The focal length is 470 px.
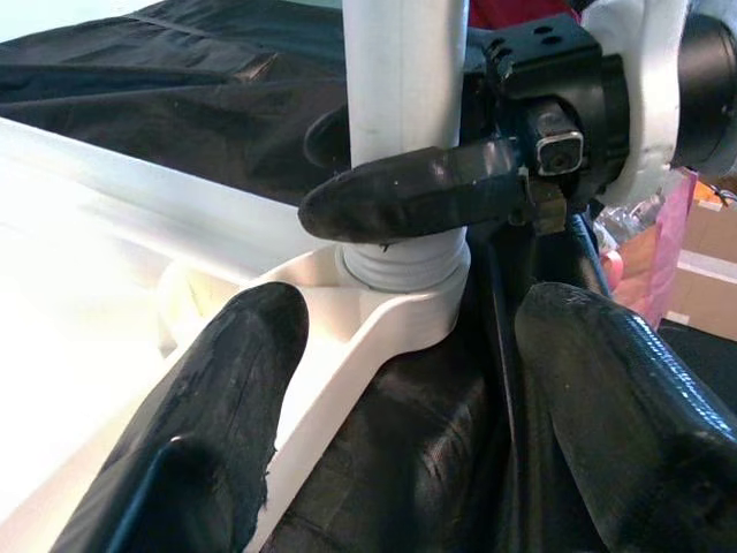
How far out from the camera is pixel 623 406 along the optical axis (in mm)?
65

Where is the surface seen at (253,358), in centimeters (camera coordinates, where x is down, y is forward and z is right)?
(1.3, 7.2, -1.9)

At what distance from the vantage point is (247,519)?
2.73 inches

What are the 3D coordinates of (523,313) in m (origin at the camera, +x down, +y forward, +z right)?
(0.008, 0.102, 0.033)

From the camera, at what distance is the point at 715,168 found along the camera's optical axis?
14.9 centimetres

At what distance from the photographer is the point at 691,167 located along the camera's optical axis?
15.3cm

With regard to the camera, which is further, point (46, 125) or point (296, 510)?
point (46, 125)

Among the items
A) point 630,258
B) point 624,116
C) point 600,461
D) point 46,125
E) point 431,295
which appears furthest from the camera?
point 630,258

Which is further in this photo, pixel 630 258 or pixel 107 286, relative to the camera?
pixel 630 258

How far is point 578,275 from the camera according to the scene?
18.4 centimetres

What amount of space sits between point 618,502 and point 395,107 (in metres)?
0.114

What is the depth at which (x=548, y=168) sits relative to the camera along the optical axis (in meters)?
0.129

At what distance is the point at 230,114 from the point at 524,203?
256 millimetres

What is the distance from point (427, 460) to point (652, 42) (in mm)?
136

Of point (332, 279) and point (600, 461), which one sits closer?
point (600, 461)

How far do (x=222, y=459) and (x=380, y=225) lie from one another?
0.093m

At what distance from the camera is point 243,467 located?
6.5cm

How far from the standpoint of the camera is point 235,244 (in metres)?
0.218

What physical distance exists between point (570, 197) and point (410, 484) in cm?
10.2

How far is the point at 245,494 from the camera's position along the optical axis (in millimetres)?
67

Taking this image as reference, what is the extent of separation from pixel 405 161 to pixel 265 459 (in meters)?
0.091

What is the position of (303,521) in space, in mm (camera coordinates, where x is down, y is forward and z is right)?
(72, 136, -21)

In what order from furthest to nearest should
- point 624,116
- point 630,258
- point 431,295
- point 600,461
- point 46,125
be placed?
point 630,258, point 46,125, point 431,295, point 624,116, point 600,461
